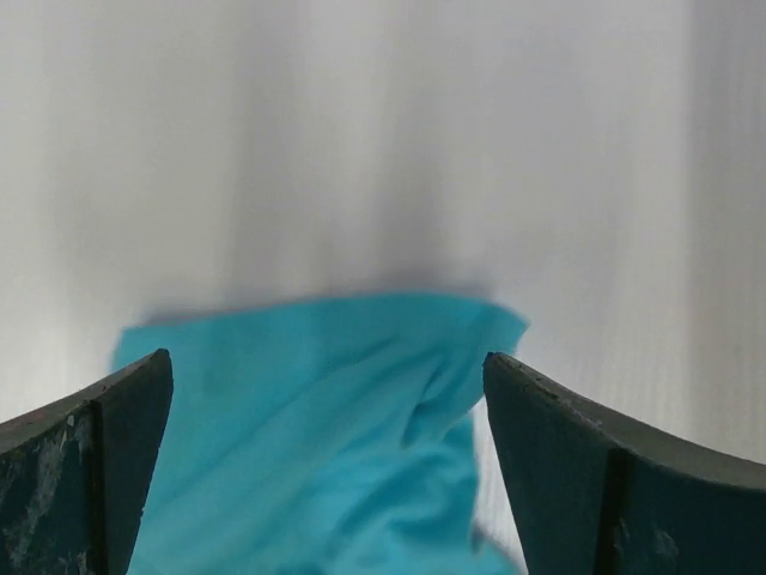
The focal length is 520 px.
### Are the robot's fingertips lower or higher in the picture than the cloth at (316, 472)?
higher

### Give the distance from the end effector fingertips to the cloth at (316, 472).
3 in

